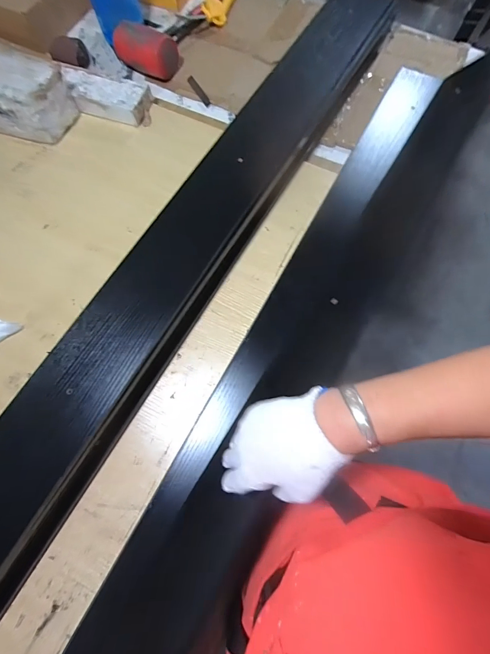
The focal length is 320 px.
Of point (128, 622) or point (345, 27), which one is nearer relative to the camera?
point (128, 622)

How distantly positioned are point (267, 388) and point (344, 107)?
2.078 ft

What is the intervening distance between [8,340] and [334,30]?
842mm

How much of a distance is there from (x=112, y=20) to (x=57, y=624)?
113.0 cm

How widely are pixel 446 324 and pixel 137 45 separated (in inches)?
57.12

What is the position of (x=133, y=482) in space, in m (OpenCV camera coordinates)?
(-0.159, 0.222, 0.460)

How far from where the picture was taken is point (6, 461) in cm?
40.6

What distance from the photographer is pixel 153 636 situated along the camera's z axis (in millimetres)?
346

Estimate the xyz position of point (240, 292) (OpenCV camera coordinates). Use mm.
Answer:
(-7, -59, 550)

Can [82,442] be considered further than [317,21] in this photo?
No

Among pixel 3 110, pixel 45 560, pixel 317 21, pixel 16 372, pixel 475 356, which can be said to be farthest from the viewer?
pixel 317 21

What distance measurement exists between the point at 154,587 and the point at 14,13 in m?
1.179

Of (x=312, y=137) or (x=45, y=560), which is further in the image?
(x=312, y=137)

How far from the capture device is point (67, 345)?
44.2 centimetres

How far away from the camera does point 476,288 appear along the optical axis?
1462 millimetres

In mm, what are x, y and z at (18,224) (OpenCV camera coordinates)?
(-417, -189, 593)

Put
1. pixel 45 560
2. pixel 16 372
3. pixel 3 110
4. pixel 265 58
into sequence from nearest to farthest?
pixel 45 560, pixel 16 372, pixel 3 110, pixel 265 58

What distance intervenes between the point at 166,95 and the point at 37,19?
14.20 inches

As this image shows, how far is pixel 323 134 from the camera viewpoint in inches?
25.81

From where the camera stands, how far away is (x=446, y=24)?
125.9 cm

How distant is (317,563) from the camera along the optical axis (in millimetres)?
237

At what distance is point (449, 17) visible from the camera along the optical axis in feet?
4.102

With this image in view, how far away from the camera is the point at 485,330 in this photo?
1.427 meters
